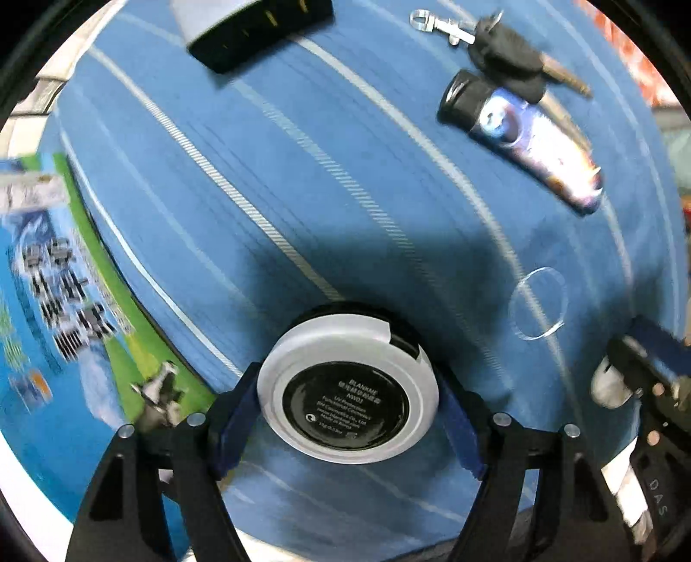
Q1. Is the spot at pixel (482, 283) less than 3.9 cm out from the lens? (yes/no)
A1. No.

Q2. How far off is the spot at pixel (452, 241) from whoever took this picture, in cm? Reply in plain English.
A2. The distance between the lens and the spot at pixel (452, 241) is 8.8 cm.

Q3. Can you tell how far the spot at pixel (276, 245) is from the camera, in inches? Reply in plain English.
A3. The spot at pixel (276, 245) has a depth from the camera of 3.7 in.

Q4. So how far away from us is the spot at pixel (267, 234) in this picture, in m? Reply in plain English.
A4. The estimated depth of the spot at pixel (267, 234) from the camera is 0.093 m.

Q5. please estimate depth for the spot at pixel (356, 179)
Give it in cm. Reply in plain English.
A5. The spot at pixel (356, 179) lies at roughly 8.4 cm from the camera.

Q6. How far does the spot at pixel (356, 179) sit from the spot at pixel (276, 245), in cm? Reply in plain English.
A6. The Euclidean distance from the spot at pixel (276, 245) to the spot at pixel (356, 179) measures 3.8 cm.

